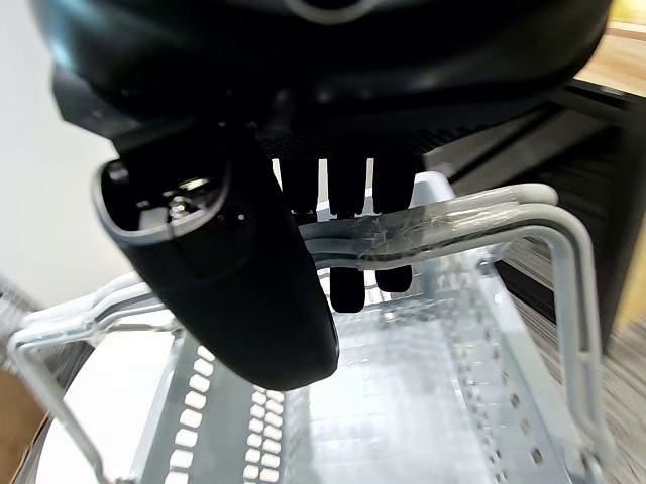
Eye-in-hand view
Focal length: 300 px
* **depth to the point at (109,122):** 6 centimetres
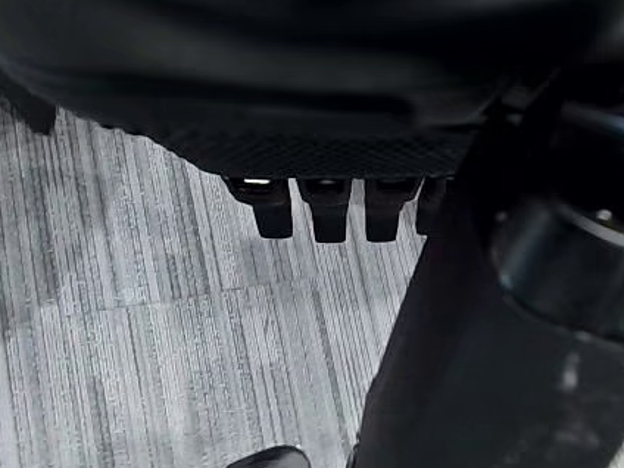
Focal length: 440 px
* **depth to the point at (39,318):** 62 centimetres
